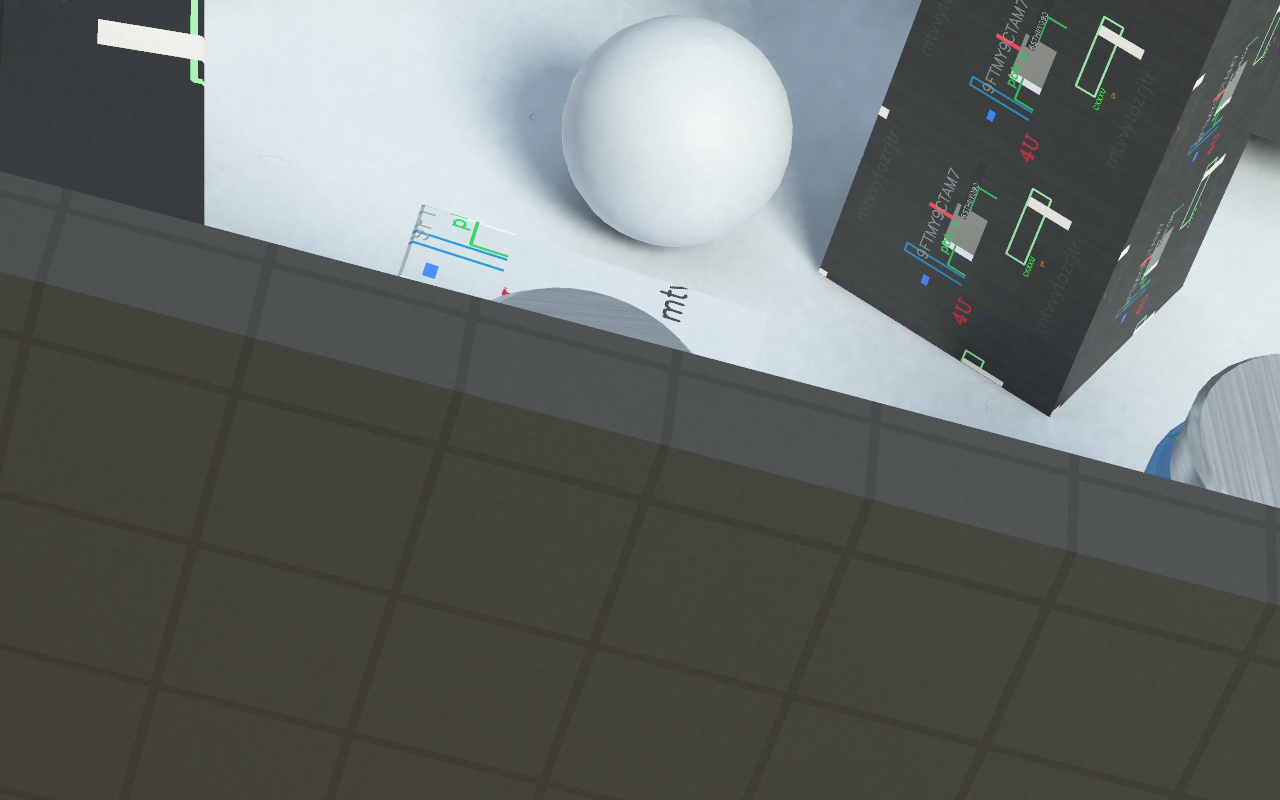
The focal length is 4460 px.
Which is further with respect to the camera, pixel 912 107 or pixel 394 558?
pixel 912 107

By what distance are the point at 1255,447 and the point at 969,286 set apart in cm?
17.8

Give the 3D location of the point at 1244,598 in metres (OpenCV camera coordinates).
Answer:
(0.081, 0.027, 0.598)

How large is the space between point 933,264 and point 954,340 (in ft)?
0.07

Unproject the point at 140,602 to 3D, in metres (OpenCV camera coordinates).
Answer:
(-0.069, 0.028, 0.616)

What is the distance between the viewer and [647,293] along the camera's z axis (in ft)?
3.14

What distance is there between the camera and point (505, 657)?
0.62 meters

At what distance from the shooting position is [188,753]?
2.081 ft

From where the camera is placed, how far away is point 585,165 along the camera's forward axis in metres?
1.08

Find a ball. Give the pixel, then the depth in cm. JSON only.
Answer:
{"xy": [677, 131], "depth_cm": 106.7}

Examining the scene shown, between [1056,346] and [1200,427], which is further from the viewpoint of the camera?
[1056,346]

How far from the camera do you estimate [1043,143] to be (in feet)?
3.47

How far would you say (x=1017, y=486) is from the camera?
60.2 centimetres

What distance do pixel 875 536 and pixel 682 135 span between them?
0.48 meters

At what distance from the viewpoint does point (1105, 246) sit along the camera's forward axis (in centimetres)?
106.3

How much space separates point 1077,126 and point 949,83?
0.03 metres

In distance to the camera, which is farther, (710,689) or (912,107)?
(912,107)

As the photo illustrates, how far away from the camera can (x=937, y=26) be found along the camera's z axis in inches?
41.73
